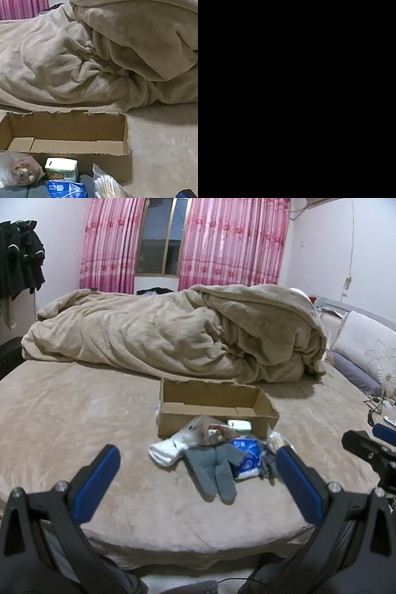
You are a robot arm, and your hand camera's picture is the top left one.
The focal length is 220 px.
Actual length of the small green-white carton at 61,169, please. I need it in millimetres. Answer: Roughly 52mm
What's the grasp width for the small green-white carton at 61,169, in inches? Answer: Roughly 1.3in
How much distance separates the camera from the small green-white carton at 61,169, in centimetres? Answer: Roughly 32.8cm
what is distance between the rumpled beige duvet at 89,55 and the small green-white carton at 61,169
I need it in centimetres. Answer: Roughly 34.6cm
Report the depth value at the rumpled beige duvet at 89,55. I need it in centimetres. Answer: Roughly 55.8cm
